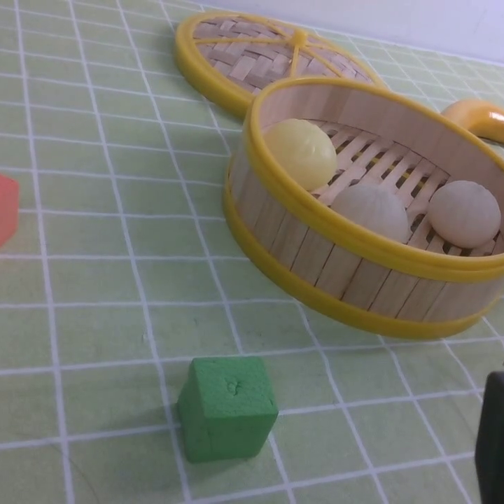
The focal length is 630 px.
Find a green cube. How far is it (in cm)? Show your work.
Pixel: (227, 397)
Edges: (223, 357), (232, 458)
Apparent size = √((232 − 223)² + (458 − 357)²) = 101 px
Physical size ≈ 4.6 cm
Distance from the camera = focal length × physical size / apparent size = 630 × 4.6 / 101 = 28.7 cm
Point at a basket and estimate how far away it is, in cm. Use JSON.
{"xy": [414, 289], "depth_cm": 37.4}
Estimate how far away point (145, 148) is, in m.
0.462
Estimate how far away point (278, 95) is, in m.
0.470
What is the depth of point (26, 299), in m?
0.323
